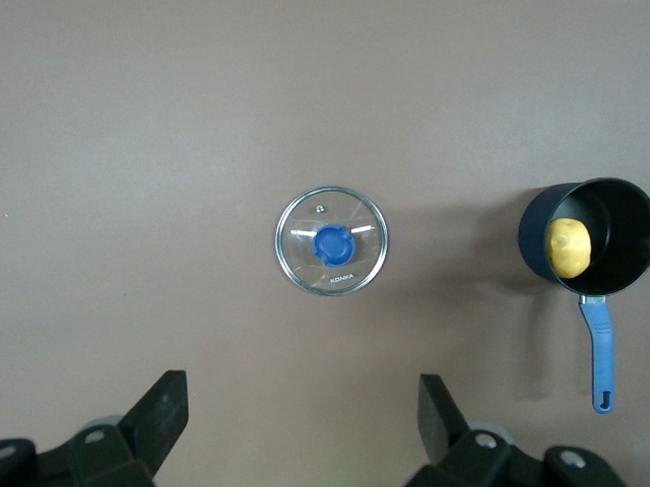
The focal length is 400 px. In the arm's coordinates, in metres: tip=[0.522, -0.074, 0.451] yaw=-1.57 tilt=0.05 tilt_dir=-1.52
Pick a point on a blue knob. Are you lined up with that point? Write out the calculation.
Blue knob: pixel (332, 244)
Going straight down, the gripper lands at: (308, 262)
Gap right in the image: about 0.036 m
Gap up in the image: about 0.033 m
Image right, in the arm's axes = (cos(yaw), sin(yaw)) = (cos(-1.57), sin(-1.57)) = (0.001, -1.000)
Image up, in the arm's axes = (-sin(yaw), cos(yaw)) = (1.000, 0.001)
Move = gap right * image right + gap up * image up = 0.036 * (0.001, -1.000) + 0.033 * (1.000, 0.001) = (0.033, -0.036) m
Target = tip + move = (0.522, -0.074) + (0.033, -0.036) = (0.555, -0.110) m
Distance to move = sqrt(0.033^2 + (-0.036)^2) = 0.049 m
Lined up (within 0.02 m)? 0.049 >= 0.02, so no
